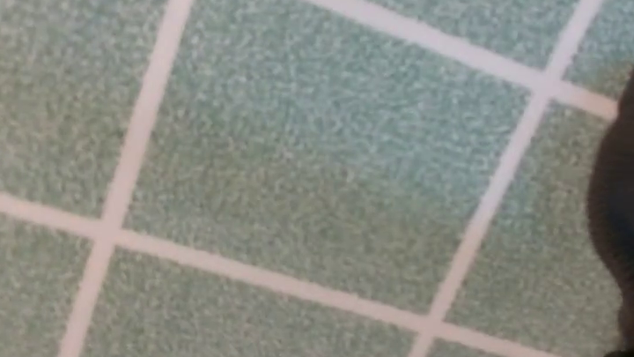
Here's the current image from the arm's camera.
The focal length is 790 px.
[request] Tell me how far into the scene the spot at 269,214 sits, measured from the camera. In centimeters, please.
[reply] 10.8 centimeters
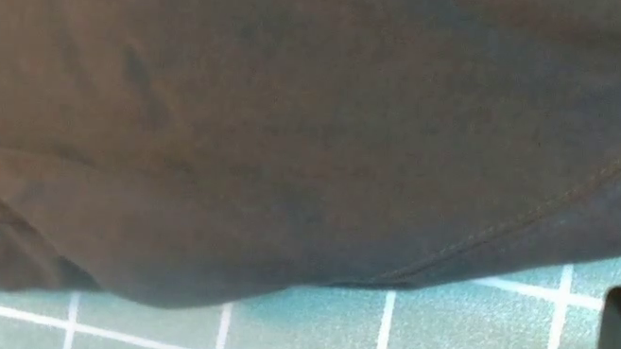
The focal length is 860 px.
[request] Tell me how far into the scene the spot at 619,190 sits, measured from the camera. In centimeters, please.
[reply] 23.8 centimeters
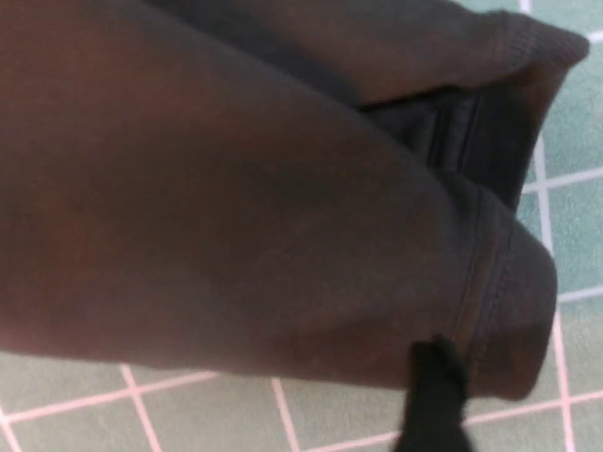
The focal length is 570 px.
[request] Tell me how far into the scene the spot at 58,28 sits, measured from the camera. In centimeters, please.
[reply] 13.8 centimeters
